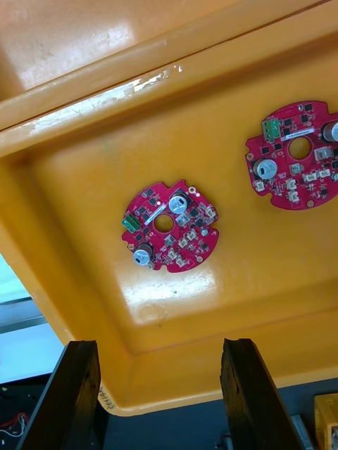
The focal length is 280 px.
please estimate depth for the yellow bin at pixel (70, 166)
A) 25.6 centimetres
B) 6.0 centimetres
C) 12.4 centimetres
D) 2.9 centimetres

A) 25.6 centimetres

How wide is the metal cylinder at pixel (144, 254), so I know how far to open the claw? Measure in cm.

1.6 centimetres

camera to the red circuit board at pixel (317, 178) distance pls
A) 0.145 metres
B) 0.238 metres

B) 0.238 metres

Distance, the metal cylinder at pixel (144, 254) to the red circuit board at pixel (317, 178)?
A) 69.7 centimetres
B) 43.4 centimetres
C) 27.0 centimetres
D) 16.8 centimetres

D) 16.8 centimetres

